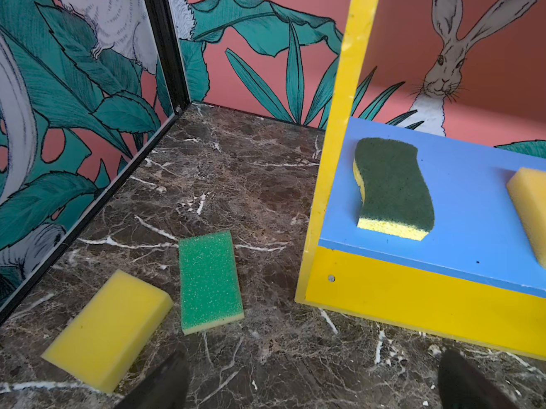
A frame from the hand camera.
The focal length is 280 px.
### What distance separates pixel (98, 325) from the camera?
322 mm

### What's the depth to the desk at pixel (265, 395)?
303 mm

### Does pixel (508, 82) sit beyond the 200 mm mark from the camera? (Y/N)
Y

### Tell me how far into the scene pixel (62, 262) sits, measured from the camera.
402 mm

### Is pixel (111, 252) or pixel (177, 101) the nearer one?
pixel (111, 252)

### What's the spatial distance between pixel (62, 272) and the desk at pixel (265, 395)?
293 mm

